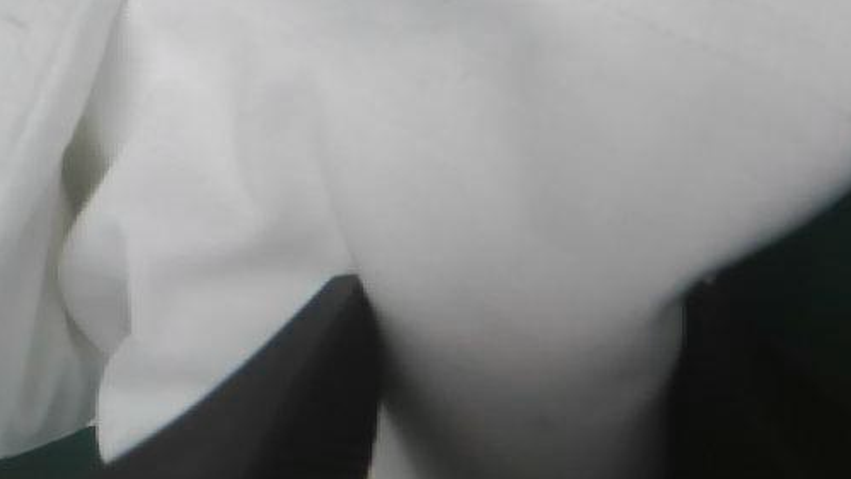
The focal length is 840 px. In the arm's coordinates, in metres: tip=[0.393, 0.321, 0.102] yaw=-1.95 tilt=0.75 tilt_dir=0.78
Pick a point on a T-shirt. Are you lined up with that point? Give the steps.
T-shirt: pixel (478, 89)
Spot straight below the gripper: (519, 338)
Error right in the image ≈ 0.001 m
Error up in the image ≈ 0.036 m
Image right, in the arm's axes = (cos(yaw), sin(yaw)) = (cos(-1.95), sin(-1.95)) = (-0.370, -0.929)
Image up, in the arm's axes = (-sin(yaw), cos(yaw)) = (0.929, -0.370)
Move = error right · image right + error up · image up = 0.001 · (-0.370, -0.929) + 0.036 · (0.929, -0.370) = (0.033, -0.014) m
Target = tip + move = (0.393, 0.321) + (0.033, -0.014) = (0.426, 0.307) m
Distance to move = √(0.033² + (-0.014)²) = 0.036 m
Lined up (within 0.02 m)? 0.036 ≥ 0.02, so no
